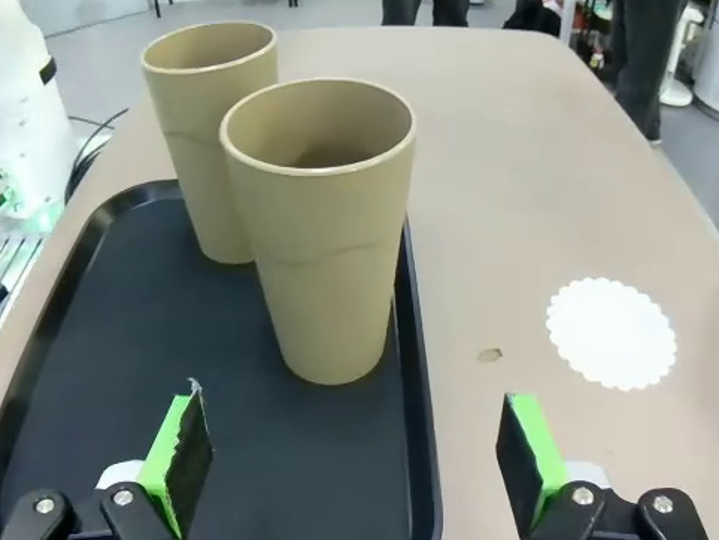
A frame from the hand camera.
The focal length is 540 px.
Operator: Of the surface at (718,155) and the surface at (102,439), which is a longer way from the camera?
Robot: The surface at (718,155)
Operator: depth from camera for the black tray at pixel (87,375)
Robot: ~32.0 centimetres
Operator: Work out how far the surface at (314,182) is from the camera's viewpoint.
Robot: ~20.1 centimetres
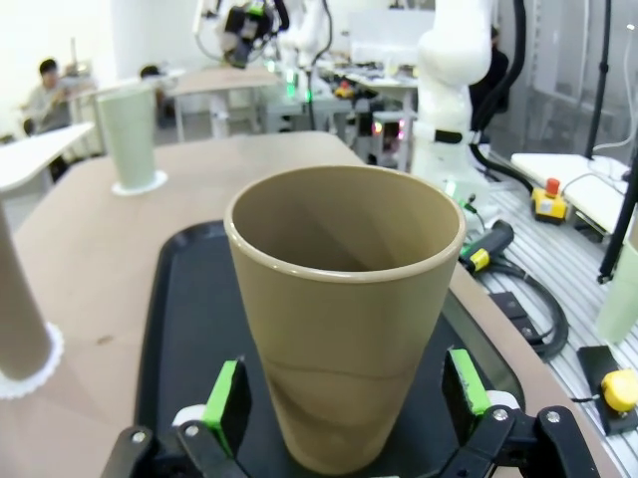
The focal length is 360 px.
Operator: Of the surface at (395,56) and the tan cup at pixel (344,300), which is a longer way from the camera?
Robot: The surface at (395,56)
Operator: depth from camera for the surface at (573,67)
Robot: ~226.2 centimetres
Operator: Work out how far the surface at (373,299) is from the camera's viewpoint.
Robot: ~9.5 centimetres
